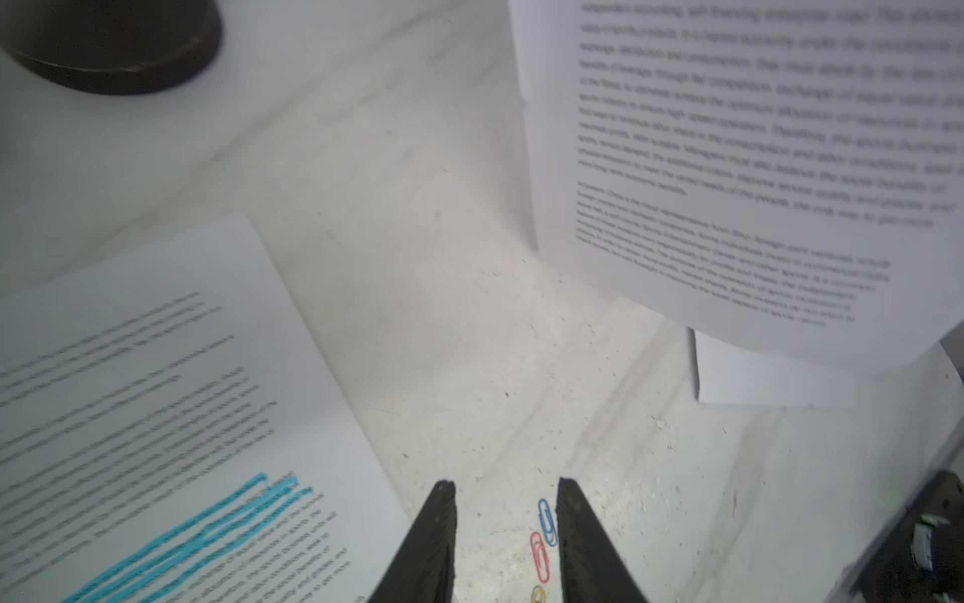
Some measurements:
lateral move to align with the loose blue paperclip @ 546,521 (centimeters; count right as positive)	+3
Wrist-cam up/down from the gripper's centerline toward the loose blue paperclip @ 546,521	down
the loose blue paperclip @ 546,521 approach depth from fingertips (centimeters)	8
